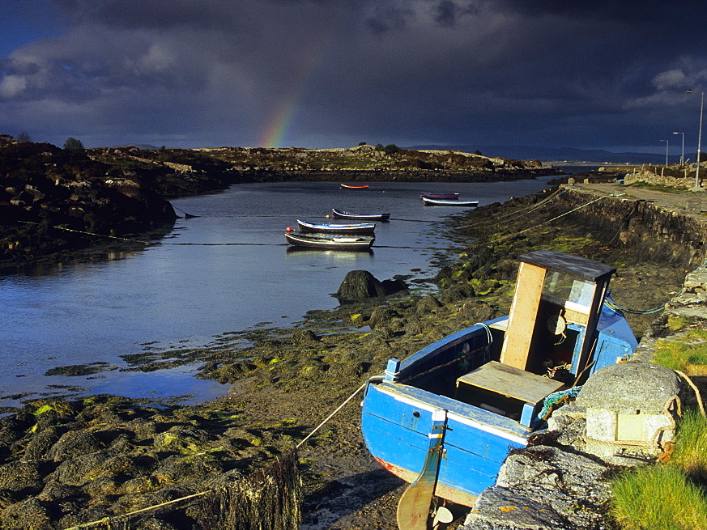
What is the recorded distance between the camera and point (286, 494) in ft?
21.3

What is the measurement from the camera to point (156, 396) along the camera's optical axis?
41.8ft

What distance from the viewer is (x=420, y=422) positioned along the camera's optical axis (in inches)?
270

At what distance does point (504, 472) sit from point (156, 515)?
396cm

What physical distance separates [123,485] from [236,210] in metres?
57.9

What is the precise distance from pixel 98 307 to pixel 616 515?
21.5 m

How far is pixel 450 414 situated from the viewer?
6620mm

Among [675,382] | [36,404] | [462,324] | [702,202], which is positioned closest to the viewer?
[675,382]

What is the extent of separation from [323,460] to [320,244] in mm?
29625

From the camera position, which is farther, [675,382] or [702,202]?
[702,202]

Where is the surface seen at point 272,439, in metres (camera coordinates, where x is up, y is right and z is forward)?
(-2.79, -1.29, 9.37)

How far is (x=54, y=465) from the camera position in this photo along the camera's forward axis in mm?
8395

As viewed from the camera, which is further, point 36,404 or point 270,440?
point 36,404

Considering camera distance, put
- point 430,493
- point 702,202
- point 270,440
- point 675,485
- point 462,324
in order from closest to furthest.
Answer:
1. point 675,485
2. point 430,493
3. point 270,440
4. point 462,324
5. point 702,202

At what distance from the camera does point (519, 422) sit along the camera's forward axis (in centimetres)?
652

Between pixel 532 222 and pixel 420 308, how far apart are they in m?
27.8

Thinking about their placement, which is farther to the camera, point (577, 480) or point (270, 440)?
point (270, 440)

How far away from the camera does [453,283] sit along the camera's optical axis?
24.4m

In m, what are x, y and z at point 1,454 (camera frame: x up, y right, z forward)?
(-2.93, -5.44, 9.03)

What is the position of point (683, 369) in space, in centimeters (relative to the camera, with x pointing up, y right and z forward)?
(-131, 413, 736)

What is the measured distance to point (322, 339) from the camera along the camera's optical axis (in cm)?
1649

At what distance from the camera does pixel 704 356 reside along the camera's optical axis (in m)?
7.80

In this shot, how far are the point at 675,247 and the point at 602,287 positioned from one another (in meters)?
15.4
